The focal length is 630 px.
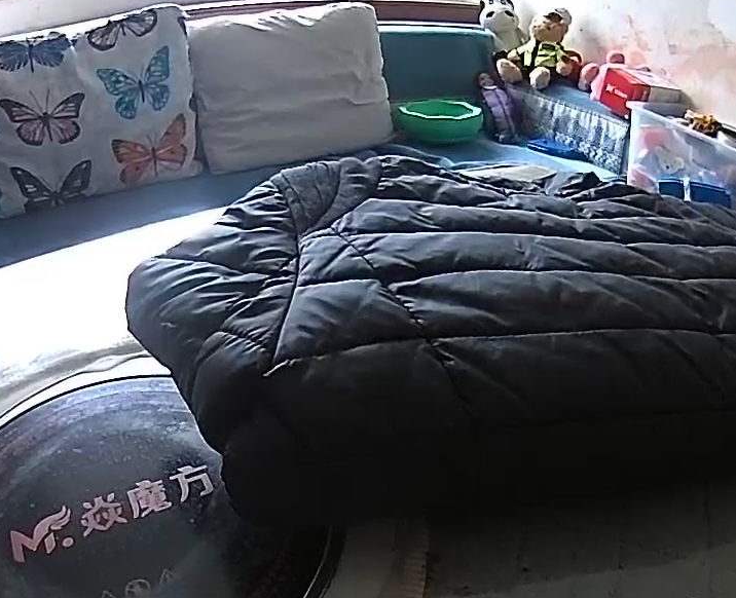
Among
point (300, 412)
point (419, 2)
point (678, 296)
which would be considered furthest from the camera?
point (419, 2)

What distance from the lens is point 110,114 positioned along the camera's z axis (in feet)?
5.92

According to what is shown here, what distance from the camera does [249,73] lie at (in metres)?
1.98

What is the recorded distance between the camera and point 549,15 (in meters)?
2.52

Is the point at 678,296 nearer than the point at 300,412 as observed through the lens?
No

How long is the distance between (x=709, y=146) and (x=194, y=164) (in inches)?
64.63

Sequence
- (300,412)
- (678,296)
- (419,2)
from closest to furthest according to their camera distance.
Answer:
(300,412) < (678,296) < (419,2)

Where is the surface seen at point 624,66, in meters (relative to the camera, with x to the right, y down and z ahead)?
(1.008, -0.987, 2.260)

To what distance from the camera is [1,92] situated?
1.62m

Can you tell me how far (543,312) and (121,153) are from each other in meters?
1.93

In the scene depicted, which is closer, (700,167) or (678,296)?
(678,296)

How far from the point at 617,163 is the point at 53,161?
6.383 feet

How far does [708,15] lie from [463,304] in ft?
7.64

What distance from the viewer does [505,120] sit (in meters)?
2.57

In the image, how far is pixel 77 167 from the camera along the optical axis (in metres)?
1.81

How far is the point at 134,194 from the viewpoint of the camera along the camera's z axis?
187.8cm

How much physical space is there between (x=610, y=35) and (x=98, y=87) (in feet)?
6.42

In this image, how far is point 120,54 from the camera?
5.799ft

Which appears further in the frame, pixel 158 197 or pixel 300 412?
pixel 158 197

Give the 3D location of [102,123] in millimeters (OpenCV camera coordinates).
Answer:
(-810, -590, 1802)

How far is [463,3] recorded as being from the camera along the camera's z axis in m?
2.87

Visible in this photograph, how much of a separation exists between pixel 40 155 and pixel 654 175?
196.2 centimetres

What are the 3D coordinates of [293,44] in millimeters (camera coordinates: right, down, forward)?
(-242, -893, 2035)
